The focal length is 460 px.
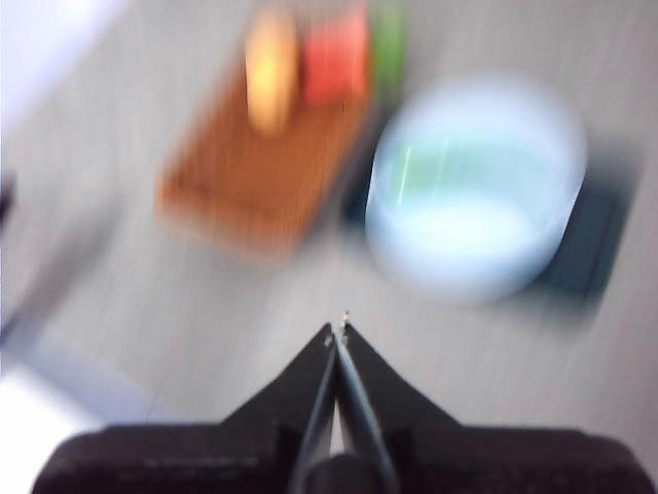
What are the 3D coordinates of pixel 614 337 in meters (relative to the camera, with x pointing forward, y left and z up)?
(0.398, -0.237, -0.078)

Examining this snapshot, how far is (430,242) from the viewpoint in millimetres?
476

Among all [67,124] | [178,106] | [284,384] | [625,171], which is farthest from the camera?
[67,124]

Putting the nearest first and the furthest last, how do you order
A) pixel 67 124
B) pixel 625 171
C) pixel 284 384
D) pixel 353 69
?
pixel 284 384
pixel 625 171
pixel 353 69
pixel 67 124

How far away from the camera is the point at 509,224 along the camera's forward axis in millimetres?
462

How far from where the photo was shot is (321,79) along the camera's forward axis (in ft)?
1.923

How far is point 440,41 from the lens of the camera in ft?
2.014

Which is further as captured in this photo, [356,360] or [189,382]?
[189,382]

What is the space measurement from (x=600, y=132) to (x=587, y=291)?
19.2 cm

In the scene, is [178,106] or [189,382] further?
[178,106]

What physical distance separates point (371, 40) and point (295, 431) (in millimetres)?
529

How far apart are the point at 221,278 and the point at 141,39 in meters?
0.507

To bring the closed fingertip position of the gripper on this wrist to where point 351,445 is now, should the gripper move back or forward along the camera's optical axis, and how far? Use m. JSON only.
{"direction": "back", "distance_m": 0.028}

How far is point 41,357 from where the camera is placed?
53.9cm

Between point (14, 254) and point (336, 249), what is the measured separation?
0.456m

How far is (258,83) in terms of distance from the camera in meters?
0.570

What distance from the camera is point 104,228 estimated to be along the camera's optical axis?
614 mm

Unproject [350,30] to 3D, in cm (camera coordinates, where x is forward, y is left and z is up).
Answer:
(54.1, -1.5, 25.0)

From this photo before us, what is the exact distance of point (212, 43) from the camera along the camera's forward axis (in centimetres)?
73.3

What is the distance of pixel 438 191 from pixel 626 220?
0.179m

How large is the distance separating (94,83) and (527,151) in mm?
688

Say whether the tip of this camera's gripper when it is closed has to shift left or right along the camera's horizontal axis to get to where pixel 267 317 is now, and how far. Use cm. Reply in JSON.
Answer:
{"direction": "left", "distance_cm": 7.3}

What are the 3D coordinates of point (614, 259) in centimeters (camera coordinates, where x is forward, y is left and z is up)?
(42.5, -25.2, -1.3)

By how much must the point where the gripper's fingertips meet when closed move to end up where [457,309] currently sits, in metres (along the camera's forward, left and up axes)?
(0.310, -0.115, -0.035)

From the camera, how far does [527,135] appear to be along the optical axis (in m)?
0.511

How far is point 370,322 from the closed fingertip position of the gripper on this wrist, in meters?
0.332

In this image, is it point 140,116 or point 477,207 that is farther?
point 140,116
